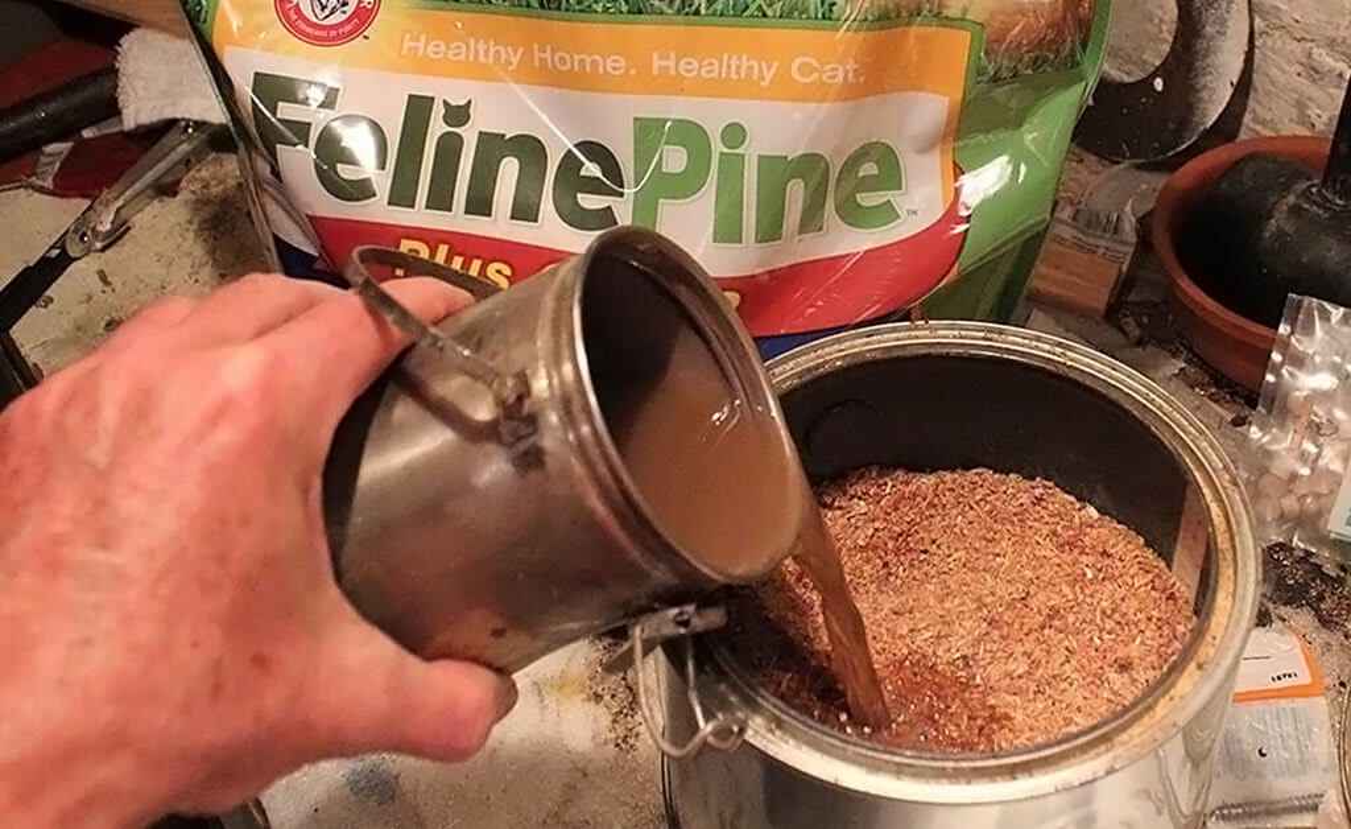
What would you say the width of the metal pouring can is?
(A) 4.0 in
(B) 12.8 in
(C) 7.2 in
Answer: (A)
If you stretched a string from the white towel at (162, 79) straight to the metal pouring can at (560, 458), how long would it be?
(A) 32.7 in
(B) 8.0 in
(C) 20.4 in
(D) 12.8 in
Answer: (C)
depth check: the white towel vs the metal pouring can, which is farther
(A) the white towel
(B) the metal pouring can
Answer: (A)
